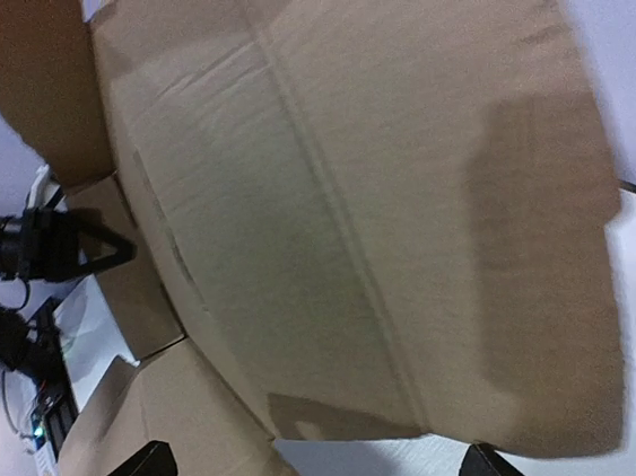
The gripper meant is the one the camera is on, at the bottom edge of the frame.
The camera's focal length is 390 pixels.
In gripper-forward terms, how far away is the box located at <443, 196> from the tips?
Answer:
5 mm
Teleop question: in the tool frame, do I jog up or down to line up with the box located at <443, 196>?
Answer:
up
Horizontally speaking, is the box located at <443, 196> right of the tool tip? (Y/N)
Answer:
Y
